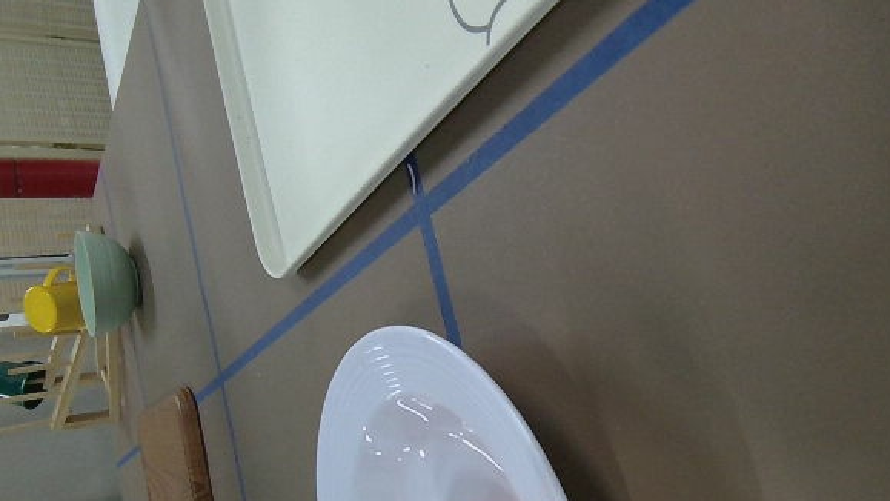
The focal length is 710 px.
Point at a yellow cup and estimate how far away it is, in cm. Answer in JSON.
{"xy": [53, 309], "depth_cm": 97.9}
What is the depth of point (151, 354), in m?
0.89
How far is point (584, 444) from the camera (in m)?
0.26
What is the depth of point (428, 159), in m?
0.32
